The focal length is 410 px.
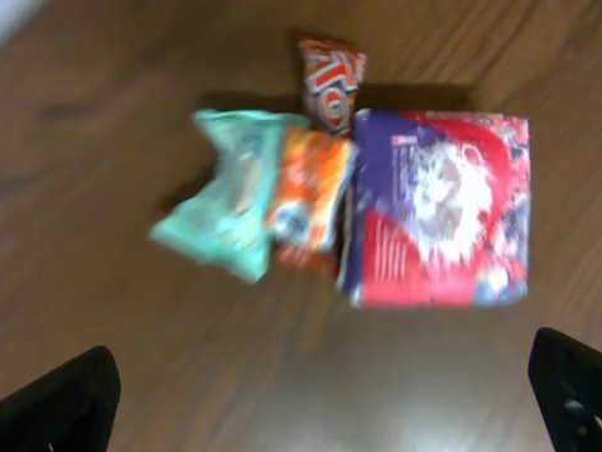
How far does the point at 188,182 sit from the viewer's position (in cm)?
32.2

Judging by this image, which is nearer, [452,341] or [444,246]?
[444,246]

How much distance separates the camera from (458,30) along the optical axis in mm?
327

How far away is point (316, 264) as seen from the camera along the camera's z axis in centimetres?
31.3

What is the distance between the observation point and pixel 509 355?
1.046 ft

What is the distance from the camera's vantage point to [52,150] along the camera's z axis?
323 millimetres

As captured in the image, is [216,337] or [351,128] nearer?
[351,128]

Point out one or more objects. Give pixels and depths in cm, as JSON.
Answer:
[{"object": "small orange-and-white packet", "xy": [311, 176], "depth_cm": 25.9}, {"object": "purple-and-red bag", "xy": [441, 206], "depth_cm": 26.1}, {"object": "mint-green packet", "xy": [234, 188], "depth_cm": 28.6}]

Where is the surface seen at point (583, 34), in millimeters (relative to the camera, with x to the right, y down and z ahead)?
(234, -158, 328)

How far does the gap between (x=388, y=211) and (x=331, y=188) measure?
0.040m

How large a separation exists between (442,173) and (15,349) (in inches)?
13.38

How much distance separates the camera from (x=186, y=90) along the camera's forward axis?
12.78 inches

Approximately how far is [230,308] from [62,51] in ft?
0.794

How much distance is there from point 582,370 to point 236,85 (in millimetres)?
305

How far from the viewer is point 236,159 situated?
286mm

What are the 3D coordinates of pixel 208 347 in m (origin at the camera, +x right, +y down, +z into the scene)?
(-0.071, 0.094, 0.318)

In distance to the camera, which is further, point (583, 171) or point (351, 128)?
point (583, 171)

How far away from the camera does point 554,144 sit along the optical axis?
0.325m
